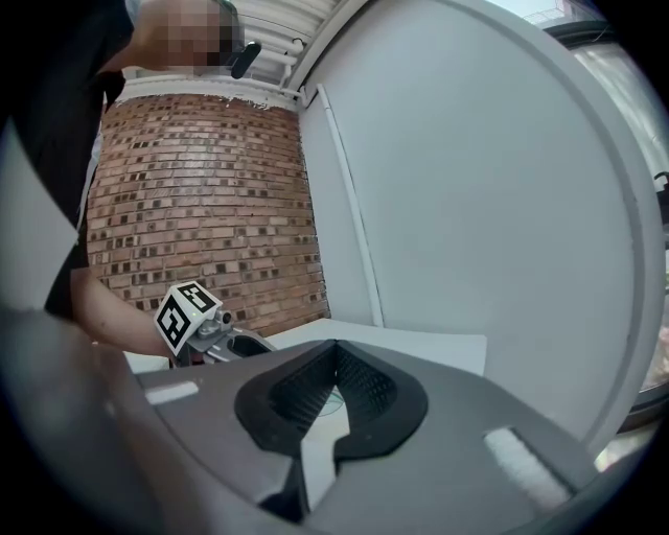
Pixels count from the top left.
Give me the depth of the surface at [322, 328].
That's 753 millimeters.

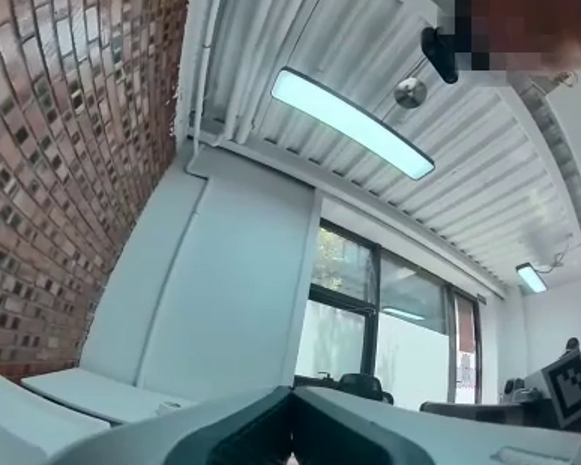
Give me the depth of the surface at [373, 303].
That's 2270 millimeters.

